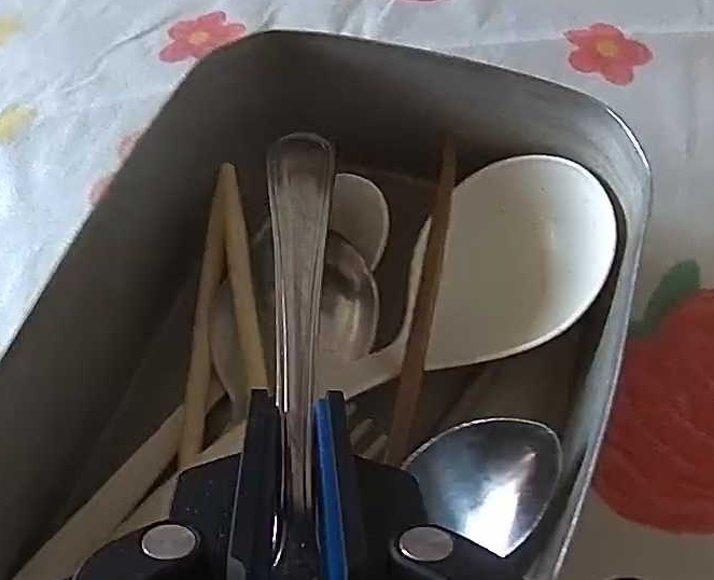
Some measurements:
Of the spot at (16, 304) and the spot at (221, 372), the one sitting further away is the spot at (16, 304).
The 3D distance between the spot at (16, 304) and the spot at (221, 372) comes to 8.3 centimetres.
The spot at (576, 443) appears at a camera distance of 13.7 centimetres.
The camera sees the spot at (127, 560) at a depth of 7.6 centimetres.
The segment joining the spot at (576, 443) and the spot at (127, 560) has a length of 9.8 centimetres.
